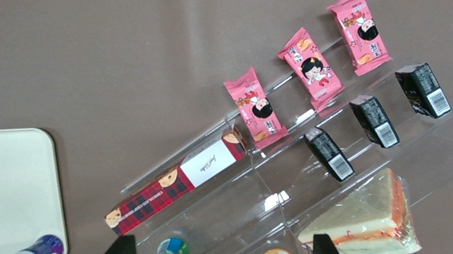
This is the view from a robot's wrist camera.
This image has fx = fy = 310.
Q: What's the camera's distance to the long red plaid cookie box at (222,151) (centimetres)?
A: 44.7 centimetres
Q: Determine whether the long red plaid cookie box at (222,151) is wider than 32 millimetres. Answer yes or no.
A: yes
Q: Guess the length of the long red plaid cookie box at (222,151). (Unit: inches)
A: 9.6 inches
